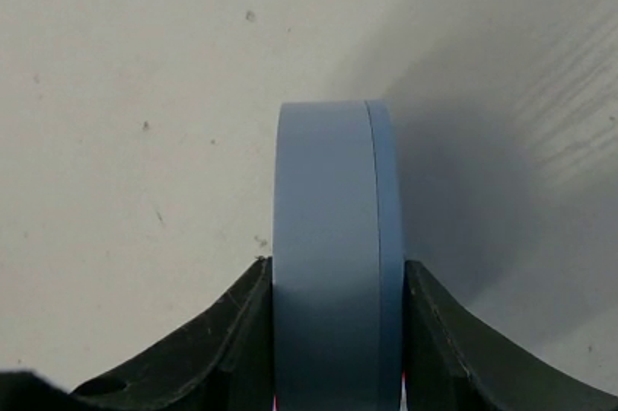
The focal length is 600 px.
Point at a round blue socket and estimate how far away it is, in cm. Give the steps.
Location: (340, 259)
Opposite edges: (274, 282), (402, 282)
Size in pixels = 402 - 274 = 128 px
Actual size ≈ 2.7 cm
Distance = focal length · actual size / size in pixels = 600 · 2.7 / 128 = 12.7 cm
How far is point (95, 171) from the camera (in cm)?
29.2
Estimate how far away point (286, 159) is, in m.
0.137
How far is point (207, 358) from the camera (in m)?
0.086
